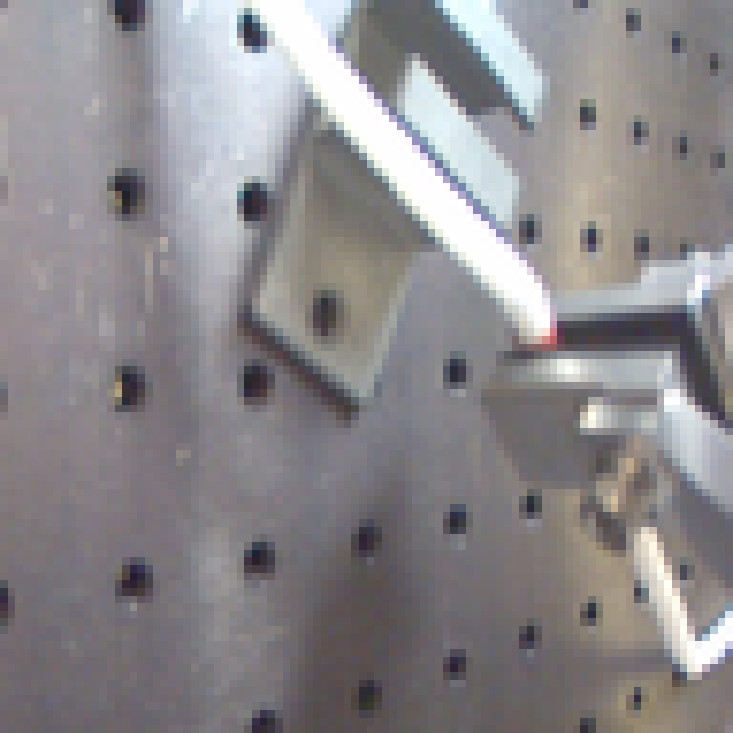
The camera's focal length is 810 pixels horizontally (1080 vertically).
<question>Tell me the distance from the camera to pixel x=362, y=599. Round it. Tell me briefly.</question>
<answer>Depth: 16 centimetres.</answer>
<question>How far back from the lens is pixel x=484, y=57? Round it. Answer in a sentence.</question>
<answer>That's 14 centimetres.</answer>
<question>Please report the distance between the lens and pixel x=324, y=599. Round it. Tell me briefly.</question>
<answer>15 centimetres or so.</answer>
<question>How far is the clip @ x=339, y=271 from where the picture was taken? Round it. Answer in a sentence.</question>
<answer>The depth is 15 centimetres.</answer>
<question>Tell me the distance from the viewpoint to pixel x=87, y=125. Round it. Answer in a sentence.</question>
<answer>Pixel x=87, y=125 sits about 12 centimetres away.</answer>
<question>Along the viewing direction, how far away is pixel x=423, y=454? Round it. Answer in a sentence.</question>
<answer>The depth is 17 centimetres.</answer>
